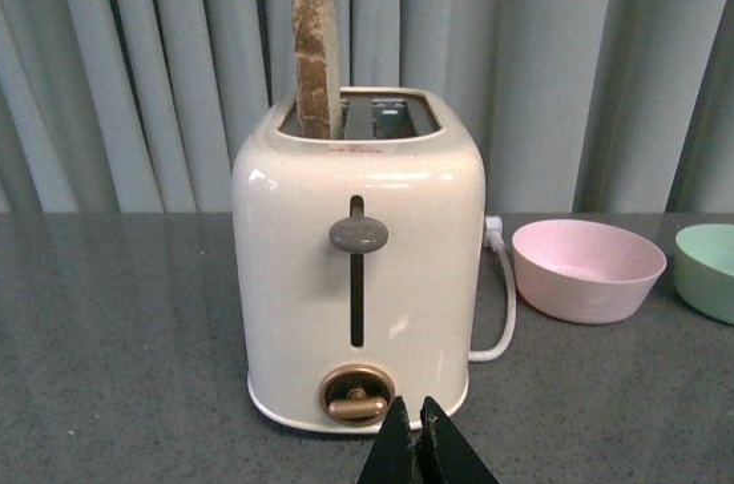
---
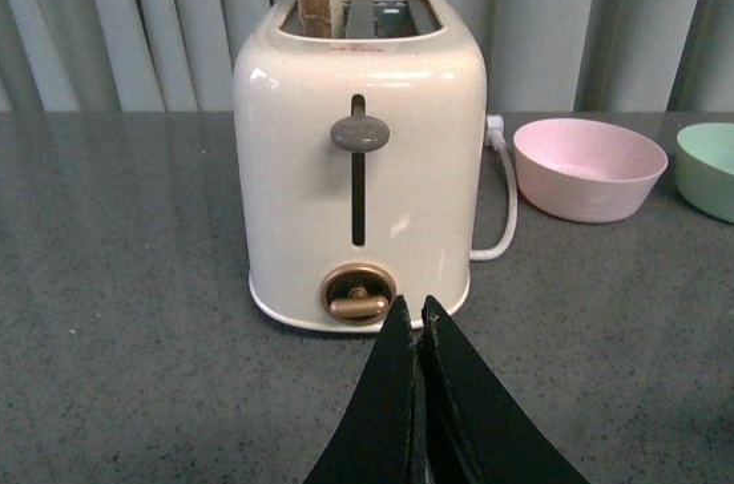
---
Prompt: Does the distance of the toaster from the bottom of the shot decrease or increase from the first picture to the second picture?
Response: Increase.

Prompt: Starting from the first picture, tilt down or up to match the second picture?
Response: Down.

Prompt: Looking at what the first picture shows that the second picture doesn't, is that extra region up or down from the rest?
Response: Up.

